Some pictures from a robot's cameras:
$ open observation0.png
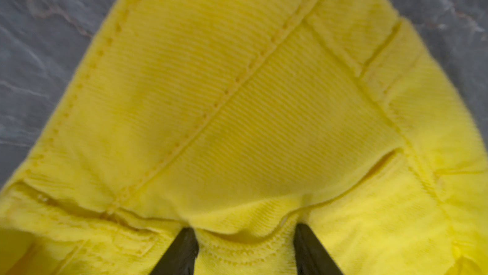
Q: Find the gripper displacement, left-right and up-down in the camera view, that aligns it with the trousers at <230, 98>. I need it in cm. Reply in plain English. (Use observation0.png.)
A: Shift it 0.3cm to the left and 6.3cm up.
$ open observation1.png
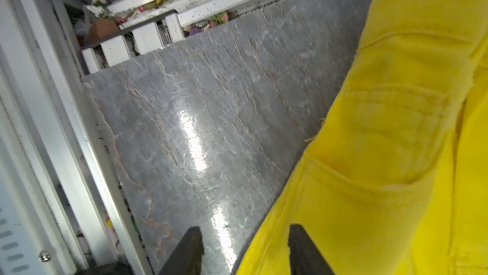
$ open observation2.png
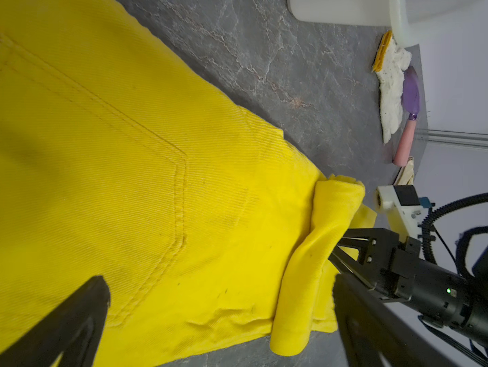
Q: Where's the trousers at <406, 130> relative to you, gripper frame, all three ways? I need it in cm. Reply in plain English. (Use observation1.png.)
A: Travel 7.6cm to the right, 4.2cm up and 2.0cm forward.
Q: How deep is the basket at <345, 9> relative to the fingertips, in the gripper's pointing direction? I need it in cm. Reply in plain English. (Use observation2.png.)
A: Approximately 14.7cm.
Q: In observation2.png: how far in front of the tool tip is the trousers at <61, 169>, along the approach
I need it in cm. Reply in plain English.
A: 4.5cm from the fingertips.
